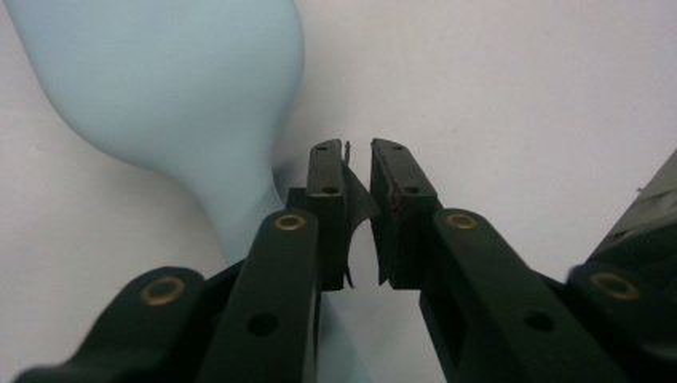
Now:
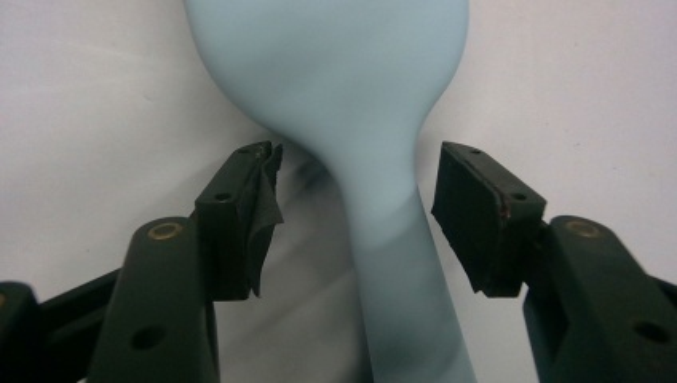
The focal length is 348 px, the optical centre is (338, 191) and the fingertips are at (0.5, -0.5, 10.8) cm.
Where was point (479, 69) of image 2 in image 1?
[352, 74]
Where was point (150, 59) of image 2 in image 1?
[36, 112]
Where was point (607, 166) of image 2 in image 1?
[486, 147]
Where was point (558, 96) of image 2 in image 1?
[430, 88]
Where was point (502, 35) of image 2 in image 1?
[370, 40]
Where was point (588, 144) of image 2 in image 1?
[465, 129]
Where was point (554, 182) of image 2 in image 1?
[436, 170]
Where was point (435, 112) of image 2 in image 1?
[305, 122]
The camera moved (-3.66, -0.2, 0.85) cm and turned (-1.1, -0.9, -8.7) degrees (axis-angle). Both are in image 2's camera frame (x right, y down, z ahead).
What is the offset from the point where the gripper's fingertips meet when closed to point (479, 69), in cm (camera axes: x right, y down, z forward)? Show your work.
Same point in image 1: (352, 74)
Lens distortion: small
Without the rotation = (352, 74) rotated by (1.1, 0.9, 8.7) degrees = (376, 70)
Disparity in x = 376 − 479 = -103 px
Pixels from centre = 376 − 338 = 38 px
Depth = (focal length × move right − pixels from centre × move ahead) / disparity = (348 × (-3.66) − 38 × 0.85) / (-103) = (-1273.68 − 32.3) / (-103) = -1305.98 / (-103) = 12.7 cm
Right of the camera = (x − centre x) × depth / focal length = (479 − 338) × 12.7 / 348 = 5.1 cm
Down from the camera = (y − centre y) × depth / focal length = (69 − 191) × 12.7 / 348 = -4.5 cm
From the fingertips = (right, down, depth) − fingertips = (5.1, -4.5, 12.7) − (0.5, -0.5, 10.8) = (4.6, -4.0, 1.9) cm
Would the fingertips close on that exact spot? no
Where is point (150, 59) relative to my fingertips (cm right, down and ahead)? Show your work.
Same point in image 1: (36, 112)
Lens distortion: small
Without the rotation = (36, 112) rotated by (1.1, 0.9, 8.7) degrees = (59, 62)
Disparity in x = 59 − 150 = -91 px
Pixels from centre = 59 − 338 = -279 px
Depth = (focal length × move right − pixels from centre × move ahead) / disparity = (348 × (-3.66) − (-279) × 0.85) / (-91) = (-1273.68 − (-237.15)) / (-91) = -1036.53 / (-91) = 11.4 cm
Right of the camera = (x − centre x) × depth / focal length = (150 − 338) × 11.4 / 348 = -6.2 cm
Down from the camera = (y − centre y) × depth / focal length = (59 − 191) × 11.4 / 348 = -4.3 cm
From the fingertips = (right, down, depth) − fingertips = (-6.2, -4.3, 11.4) − (0.5, -0.5, 10.8) = (-6.7, -3.8, 0.6) cm
Would the fingertips close on that exact spot? no
